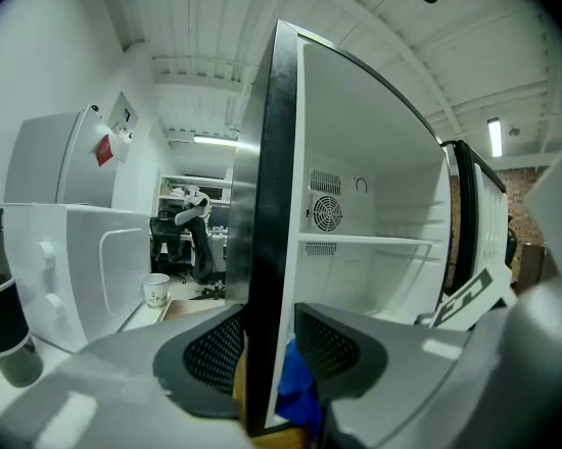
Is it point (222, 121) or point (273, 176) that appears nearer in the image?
point (273, 176)

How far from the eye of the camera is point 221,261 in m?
1.523

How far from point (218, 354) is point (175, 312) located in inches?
16.56

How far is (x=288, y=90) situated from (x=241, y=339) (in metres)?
0.175

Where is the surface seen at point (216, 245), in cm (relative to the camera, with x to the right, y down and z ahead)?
(-67.0, 21.9, 150.3)

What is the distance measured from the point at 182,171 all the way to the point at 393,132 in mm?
4147

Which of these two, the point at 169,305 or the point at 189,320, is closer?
the point at 189,320

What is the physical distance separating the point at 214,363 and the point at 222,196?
358.3 centimetres

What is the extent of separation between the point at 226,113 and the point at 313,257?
301.8cm

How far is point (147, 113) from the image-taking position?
4.670ft

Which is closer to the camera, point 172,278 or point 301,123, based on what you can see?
point 301,123

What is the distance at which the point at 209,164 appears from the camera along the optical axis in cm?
336.7

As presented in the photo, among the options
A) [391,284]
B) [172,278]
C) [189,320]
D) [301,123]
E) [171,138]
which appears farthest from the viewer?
[171,138]

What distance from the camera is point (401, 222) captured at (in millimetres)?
340

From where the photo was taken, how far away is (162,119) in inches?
86.53

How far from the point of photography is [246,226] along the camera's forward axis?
0.107 m

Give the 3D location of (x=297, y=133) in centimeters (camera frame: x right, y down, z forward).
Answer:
(1.2, -6.0, 9.3)

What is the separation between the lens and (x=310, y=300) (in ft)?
1.152

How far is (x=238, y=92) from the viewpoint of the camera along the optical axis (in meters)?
1.695

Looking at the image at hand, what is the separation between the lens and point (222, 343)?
0.066 meters

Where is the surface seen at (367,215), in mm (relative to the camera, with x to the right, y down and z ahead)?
(244, -25, 410)

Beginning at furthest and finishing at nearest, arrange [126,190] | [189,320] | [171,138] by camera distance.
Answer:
[171,138], [126,190], [189,320]

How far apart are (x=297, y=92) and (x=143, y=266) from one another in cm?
49.4
